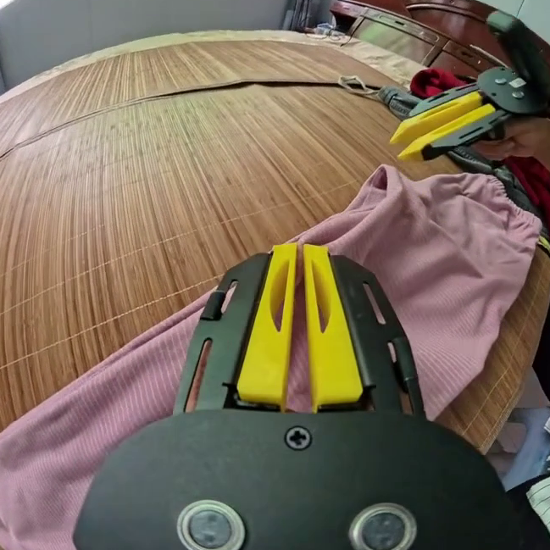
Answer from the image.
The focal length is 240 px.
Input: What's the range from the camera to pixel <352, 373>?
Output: Around 6.9 cm.
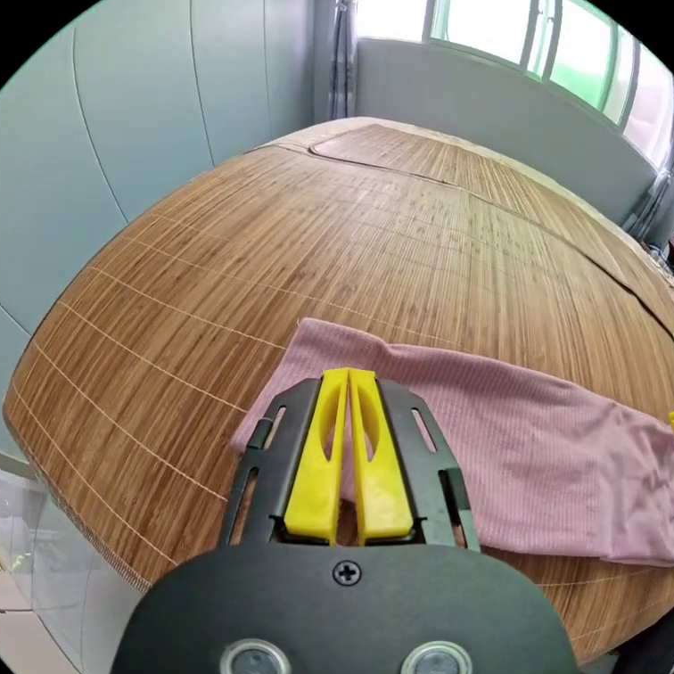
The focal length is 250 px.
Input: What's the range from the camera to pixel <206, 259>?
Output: Around 31.4 cm.
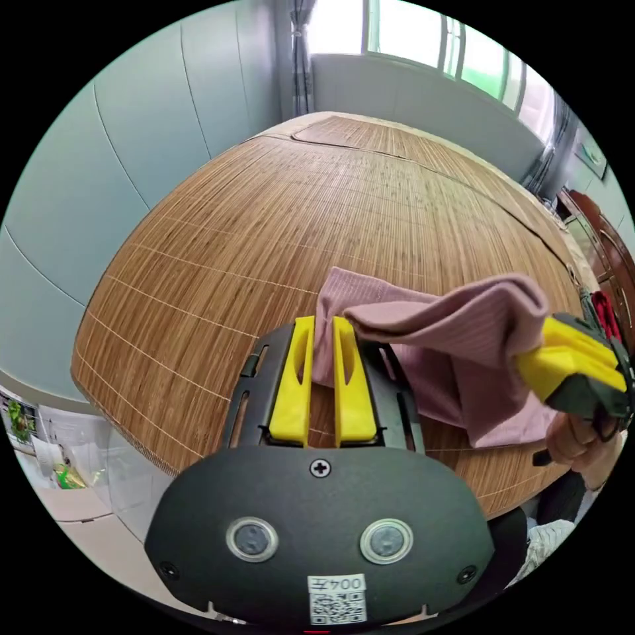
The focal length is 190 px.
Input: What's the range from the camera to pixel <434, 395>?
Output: Around 16.5 cm.
